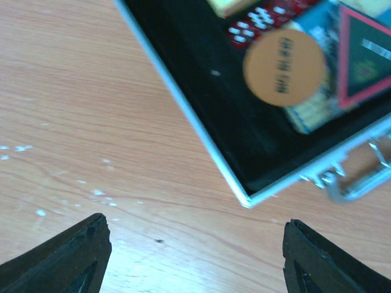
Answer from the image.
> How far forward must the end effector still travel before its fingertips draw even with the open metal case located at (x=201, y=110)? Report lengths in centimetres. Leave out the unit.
8.7
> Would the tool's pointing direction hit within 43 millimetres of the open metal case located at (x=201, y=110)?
yes
